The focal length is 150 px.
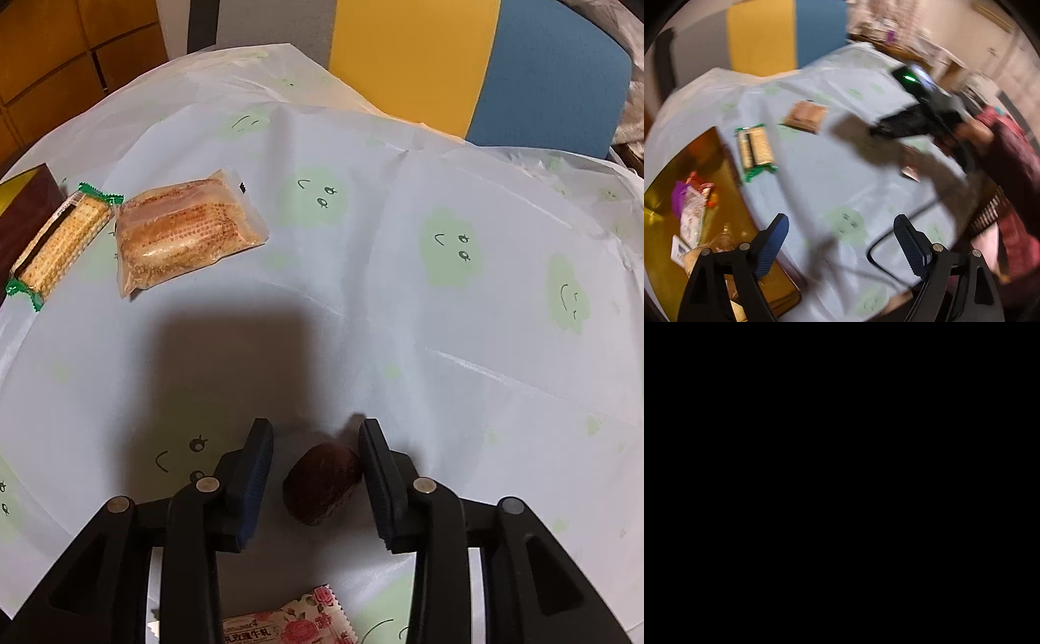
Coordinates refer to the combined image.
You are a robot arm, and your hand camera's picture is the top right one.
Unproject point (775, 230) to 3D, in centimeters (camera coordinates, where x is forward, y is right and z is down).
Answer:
(8.7, -4.2, 3.7)

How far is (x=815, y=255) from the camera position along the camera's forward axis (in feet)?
0.540

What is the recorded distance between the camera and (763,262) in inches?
2.52

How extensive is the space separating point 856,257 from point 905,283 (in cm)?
8.7

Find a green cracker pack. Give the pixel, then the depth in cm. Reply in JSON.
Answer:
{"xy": [755, 148], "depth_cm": 20.5}

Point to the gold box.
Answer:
(706,148)

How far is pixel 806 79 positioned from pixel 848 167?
0.291m

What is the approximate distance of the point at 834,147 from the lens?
252 mm

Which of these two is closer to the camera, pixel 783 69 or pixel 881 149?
pixel 881 149

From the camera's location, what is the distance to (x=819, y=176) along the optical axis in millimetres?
220

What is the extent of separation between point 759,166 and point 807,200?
0.288ft

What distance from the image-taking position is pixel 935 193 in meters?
0.238

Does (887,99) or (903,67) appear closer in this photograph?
(903,67)

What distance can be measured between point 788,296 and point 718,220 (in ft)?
0.466

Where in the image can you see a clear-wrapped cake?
[806,116]

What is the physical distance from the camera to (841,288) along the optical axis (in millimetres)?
147

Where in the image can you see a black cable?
(869, 257)

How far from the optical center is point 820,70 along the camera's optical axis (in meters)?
0.400

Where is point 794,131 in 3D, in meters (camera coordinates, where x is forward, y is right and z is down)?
(0.254, -0.082, -0.073)

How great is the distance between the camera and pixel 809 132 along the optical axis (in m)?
0.259

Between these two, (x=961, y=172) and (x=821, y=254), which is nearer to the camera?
(x=821, y=254)
